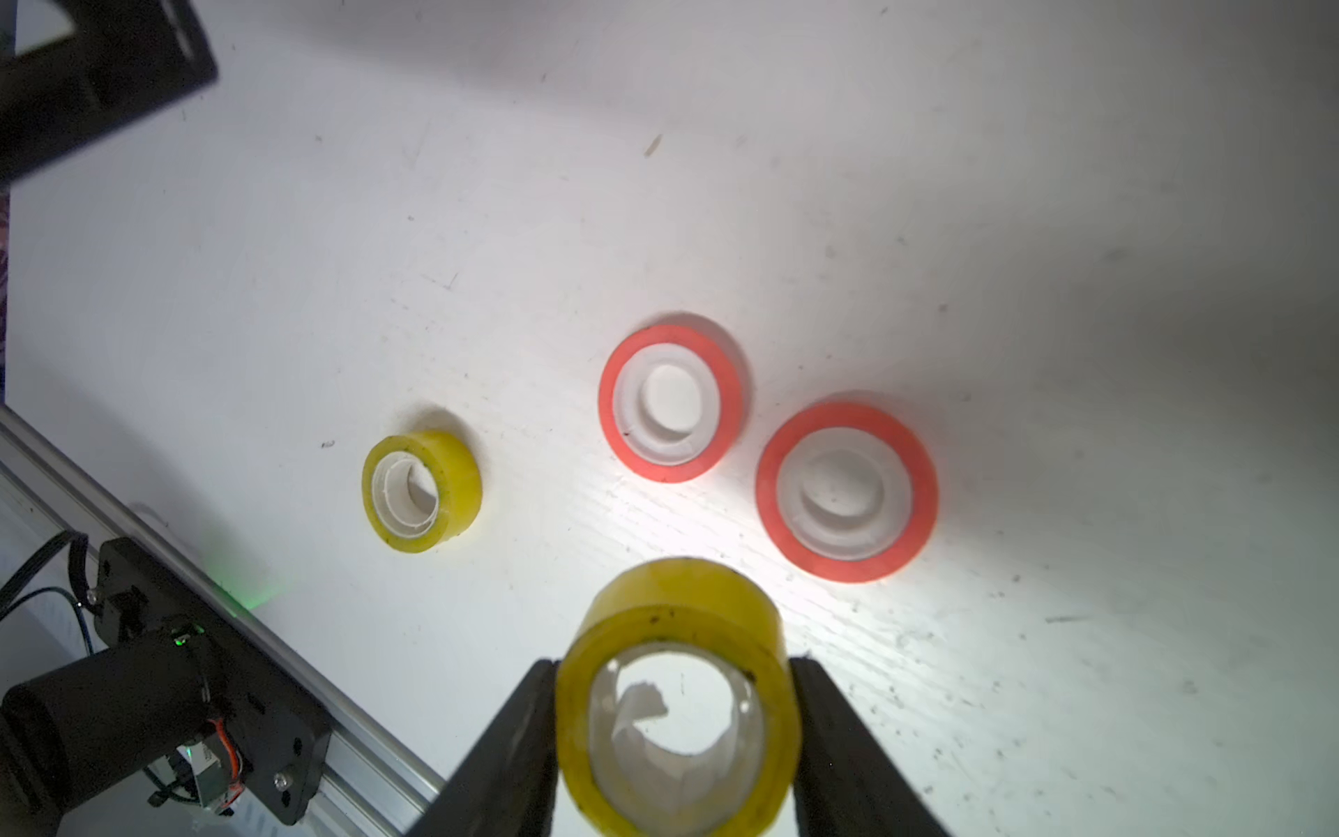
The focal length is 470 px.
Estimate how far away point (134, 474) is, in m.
0.28
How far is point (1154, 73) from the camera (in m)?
0.12
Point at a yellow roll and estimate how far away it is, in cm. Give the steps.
Location: (685, 605)
Edge pixels: (556, 697), (795, 697)
Size in pixels = 795 - 556 = 239 px
Physical size ≈ 3.8 cm
Depth = focal length * physical size / size in pixels = 470 * 3.8 / 239 = 7.5 cm
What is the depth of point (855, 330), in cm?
14.6
